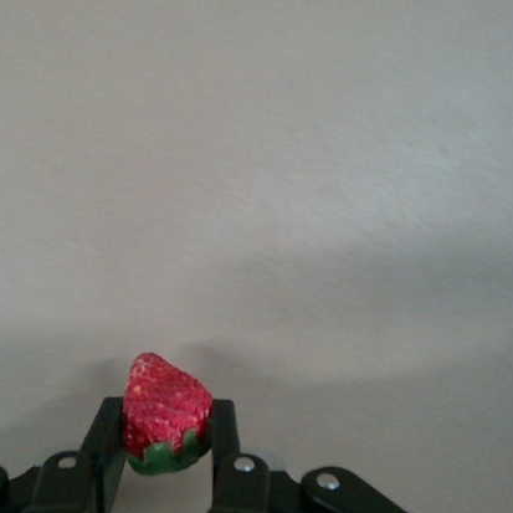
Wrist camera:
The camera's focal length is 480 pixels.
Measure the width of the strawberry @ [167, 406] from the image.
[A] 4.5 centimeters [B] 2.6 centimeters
B
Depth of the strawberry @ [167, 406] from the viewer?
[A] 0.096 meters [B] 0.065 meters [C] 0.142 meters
C
